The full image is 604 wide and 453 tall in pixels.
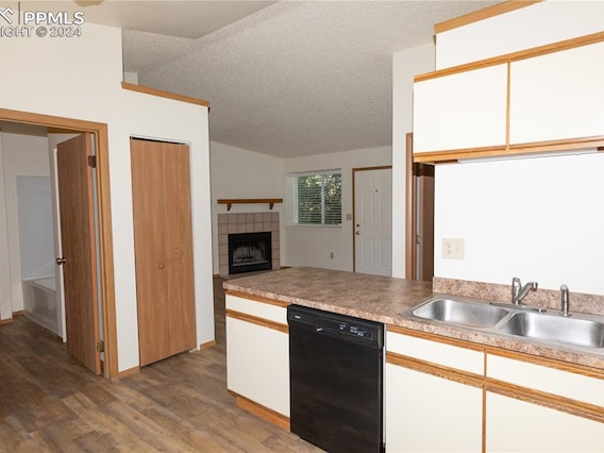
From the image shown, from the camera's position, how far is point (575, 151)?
181 cm

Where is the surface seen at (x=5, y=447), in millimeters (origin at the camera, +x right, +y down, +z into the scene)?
(-1765, 1315, 2304)

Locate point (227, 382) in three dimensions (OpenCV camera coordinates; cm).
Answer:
(-58, 120, 303)

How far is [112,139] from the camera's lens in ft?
10.3

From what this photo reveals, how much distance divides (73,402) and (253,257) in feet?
17.7

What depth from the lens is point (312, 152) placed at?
7719 millimetres

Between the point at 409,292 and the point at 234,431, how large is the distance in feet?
4.58

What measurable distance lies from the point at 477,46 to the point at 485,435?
191 centimetres

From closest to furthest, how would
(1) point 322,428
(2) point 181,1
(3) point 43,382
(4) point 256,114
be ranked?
(1) point 322,428
(2) point 181,1
(3) point 43,382
(4) point 256,114

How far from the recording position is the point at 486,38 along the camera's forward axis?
83.1 inches

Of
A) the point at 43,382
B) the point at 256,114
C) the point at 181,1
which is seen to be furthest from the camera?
the point at 256,114

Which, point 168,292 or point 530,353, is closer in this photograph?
point 530,353

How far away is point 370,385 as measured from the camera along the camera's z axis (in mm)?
1988

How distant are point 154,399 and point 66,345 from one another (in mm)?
1637

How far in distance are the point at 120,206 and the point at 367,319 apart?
228cm

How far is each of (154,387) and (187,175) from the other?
1.86m

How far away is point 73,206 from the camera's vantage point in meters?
3.42

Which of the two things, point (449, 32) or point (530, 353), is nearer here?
point (530, 353)

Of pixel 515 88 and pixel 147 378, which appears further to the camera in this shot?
pixel 147 378

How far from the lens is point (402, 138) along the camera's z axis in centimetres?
367

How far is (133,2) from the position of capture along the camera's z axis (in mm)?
2613

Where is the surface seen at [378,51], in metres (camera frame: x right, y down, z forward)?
(0.69, -1.59, 3.60)

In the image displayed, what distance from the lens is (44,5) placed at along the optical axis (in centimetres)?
251
